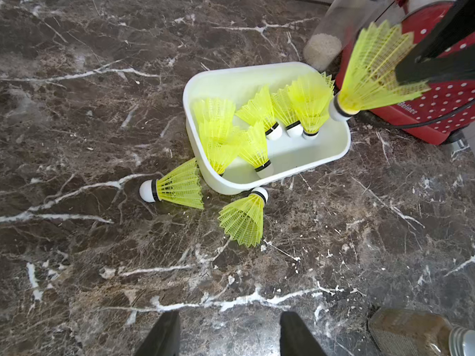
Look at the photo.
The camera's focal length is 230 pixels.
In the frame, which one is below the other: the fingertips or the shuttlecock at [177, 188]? the fingertips
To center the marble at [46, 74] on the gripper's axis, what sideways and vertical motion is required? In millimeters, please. 249 left / 78 up
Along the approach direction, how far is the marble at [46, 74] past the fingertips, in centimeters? 28.7
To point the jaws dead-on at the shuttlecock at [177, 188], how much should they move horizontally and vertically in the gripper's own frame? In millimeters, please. 62 left / 37 down
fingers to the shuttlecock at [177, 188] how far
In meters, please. 0.203
